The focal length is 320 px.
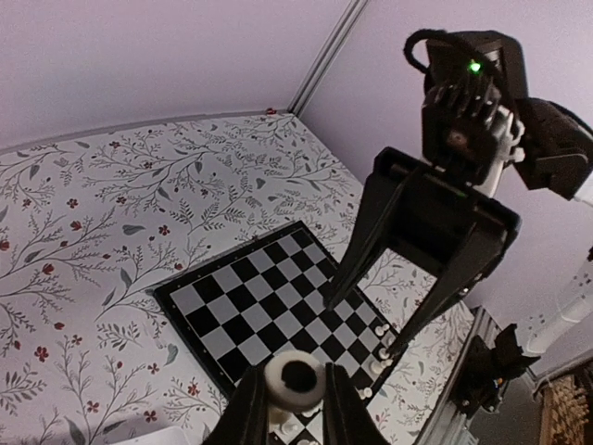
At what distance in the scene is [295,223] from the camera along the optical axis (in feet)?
1.734

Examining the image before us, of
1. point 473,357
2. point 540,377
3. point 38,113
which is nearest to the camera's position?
point 38,113

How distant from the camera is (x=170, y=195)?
0.464m

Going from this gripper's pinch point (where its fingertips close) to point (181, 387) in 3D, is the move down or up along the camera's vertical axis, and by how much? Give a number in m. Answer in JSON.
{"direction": "down", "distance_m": 0.134}

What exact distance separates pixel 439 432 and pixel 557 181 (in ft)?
1.432

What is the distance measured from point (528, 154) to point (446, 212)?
0.337 feet

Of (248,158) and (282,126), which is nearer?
(248,158)

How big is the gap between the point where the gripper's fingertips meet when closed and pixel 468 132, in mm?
104

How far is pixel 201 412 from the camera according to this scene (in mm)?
291

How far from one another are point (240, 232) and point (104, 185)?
223 millimetres

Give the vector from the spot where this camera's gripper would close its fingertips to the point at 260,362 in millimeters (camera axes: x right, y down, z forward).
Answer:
(-39, 118, 252)

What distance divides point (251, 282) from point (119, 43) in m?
0.421

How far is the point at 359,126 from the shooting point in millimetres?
774

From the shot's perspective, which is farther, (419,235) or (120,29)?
(120,29)

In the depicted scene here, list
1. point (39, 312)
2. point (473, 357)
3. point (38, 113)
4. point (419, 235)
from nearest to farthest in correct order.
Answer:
point (419, 235), point (39, 312), point (38, 113), point (473, 357)

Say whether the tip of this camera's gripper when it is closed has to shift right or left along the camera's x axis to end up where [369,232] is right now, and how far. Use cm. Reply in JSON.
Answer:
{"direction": "right", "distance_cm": 3.9}

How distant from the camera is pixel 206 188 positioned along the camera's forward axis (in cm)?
50.7

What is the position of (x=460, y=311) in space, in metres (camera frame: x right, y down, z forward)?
(0.372, 0.210, 0.622)

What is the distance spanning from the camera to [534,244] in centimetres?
56.8

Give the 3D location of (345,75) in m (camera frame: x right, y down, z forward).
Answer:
(0.132, -0.369, 0.755)

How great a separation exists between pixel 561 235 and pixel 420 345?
406 mm

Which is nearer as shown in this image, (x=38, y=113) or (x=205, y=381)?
(x=205, y=381)

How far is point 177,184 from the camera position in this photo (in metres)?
0.483

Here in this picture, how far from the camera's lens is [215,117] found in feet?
2.145

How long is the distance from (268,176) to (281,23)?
0.336m

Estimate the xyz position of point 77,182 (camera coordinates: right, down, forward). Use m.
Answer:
(-0.320, -0.053, 0.391)

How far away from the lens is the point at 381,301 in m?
0.529
